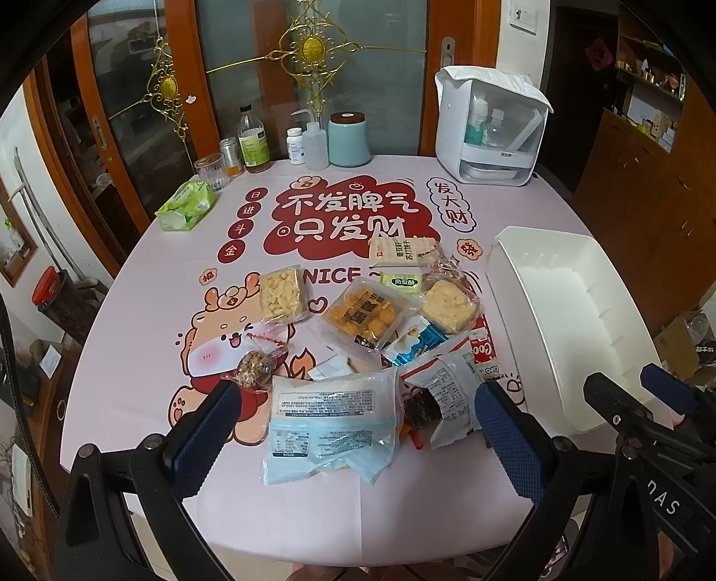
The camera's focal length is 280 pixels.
Prompt: Camera-to-spot at (183, 374) range? Give it in mm.
Response: Around 324 millimetres

Prompt: what depth is the spot at (173, 255) at
Give it in mm.
Response: Around 486 millimetres

Prompt: Not the pixel distance, the real one: how far is the spot at (128, 230) from the spot at (283, 286)? Give it in mm.
Response: Around 1141 millimetres

Prompt: I'd like the distance from the camera to the spot at (128, 230). Give it in mm.
Response: Around 945 millimetres

Prompt: Given the spot at (265, 441) and the spot at (496, 337), return the one farther from the camera.
Response: The spot at (496, 337)

Prompt: What distance is there between the spot at (496, 337) and the spot at (278, 390)? Give it in mm.
Response: Around 298 millimetres

Prompt: Depth reading at the spot at (283, 286)? Give it in mm.
Response: Around 382 millimetres

Prompt: Tell me the distance between the camera and the spot at (278, 390). Give it in mm.
Response: Around 292 millimetres

